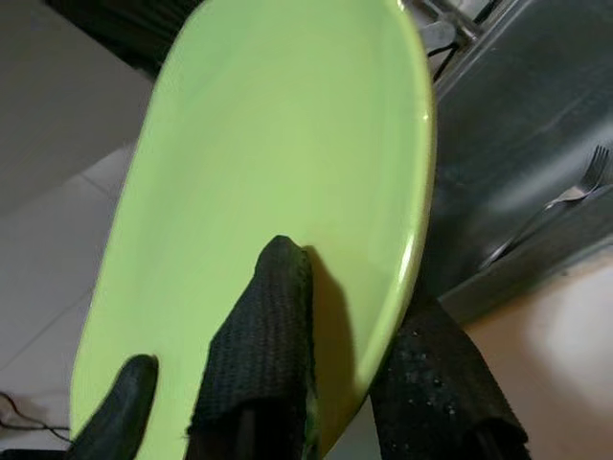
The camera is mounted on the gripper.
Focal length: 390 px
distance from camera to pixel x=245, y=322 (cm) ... 6.5
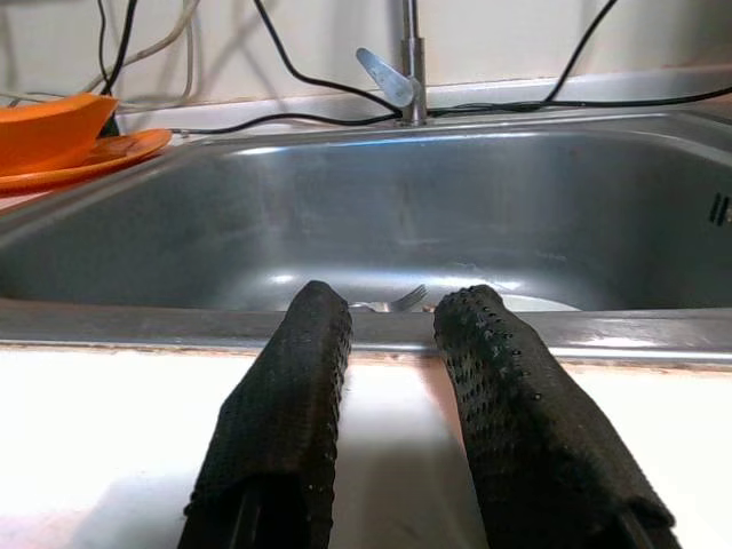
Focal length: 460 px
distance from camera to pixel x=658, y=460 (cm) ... 8.7
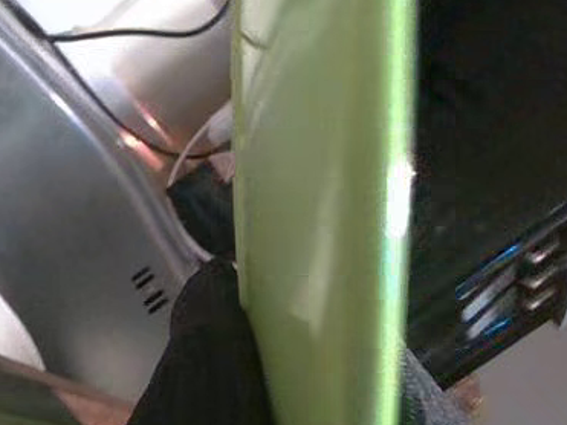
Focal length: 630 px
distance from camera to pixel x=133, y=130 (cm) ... 75.1
